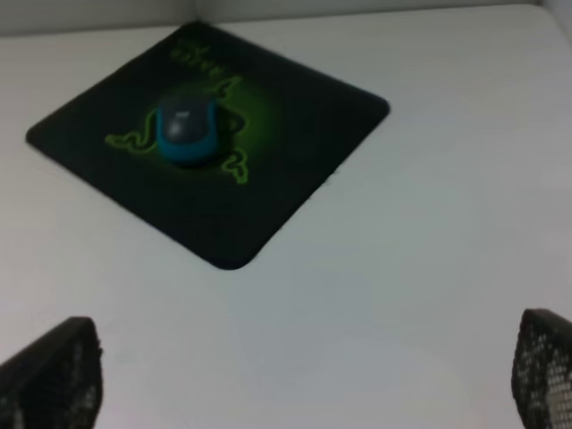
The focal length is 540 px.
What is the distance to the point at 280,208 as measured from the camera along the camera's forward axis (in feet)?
1.548

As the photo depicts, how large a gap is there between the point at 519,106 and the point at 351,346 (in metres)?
0.319

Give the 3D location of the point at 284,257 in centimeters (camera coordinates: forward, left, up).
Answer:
(44.0, 0.3, -3.5)

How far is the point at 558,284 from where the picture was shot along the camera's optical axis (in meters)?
0.418

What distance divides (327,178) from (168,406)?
236 millimetres

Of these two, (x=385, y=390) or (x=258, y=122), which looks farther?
(x=258, y=122)

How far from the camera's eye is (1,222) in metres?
0.471

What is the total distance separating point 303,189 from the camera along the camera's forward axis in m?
0.485

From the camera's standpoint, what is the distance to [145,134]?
0.536m

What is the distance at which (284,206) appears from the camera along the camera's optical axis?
473 mm

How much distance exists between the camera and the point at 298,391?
14.55 inches

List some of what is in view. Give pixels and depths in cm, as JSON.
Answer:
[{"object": "mouse", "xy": [187, 130], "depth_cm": 49.1}]

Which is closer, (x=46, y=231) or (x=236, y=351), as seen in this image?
(x=236, y=351)

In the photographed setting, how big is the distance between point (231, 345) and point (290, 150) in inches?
8.03

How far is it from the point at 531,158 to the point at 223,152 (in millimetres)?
285

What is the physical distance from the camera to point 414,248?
442 mm

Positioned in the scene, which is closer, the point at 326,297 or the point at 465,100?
the point at 326,297

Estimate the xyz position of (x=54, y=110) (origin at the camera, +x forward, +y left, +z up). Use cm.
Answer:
(56.4, 24.0, 10.8)
